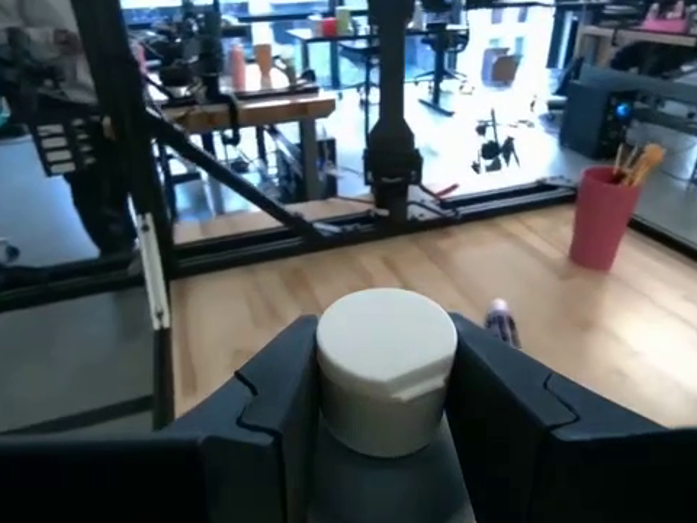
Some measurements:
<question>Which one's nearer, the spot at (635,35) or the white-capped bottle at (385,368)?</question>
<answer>The white-capped bottle at (385,368).</answer>
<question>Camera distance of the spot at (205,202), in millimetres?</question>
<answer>2781 millimetres.</answer>
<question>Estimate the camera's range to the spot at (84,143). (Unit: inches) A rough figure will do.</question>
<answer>61 inches.</answer>
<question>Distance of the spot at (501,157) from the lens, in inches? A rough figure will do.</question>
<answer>107 inches.</answer>
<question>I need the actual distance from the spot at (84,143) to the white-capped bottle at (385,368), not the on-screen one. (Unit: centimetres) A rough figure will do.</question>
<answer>176 centimetres.</answer>
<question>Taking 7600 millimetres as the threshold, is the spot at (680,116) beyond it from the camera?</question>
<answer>No.</answer>
